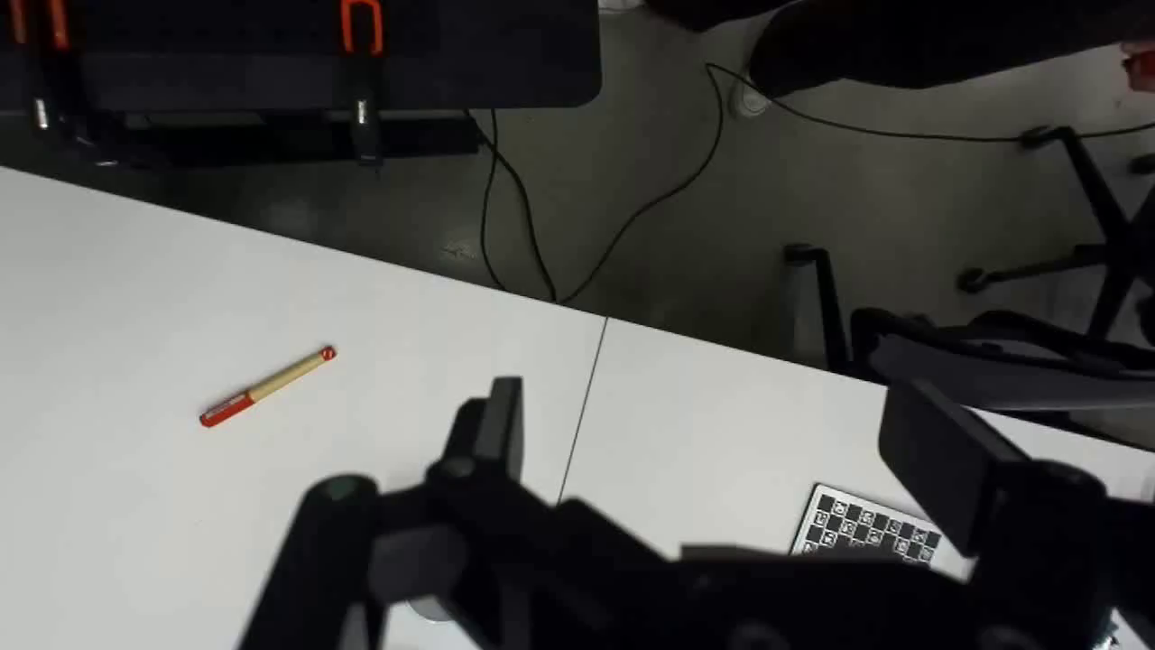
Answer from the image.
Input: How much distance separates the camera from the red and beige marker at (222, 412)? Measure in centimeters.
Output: 61.3
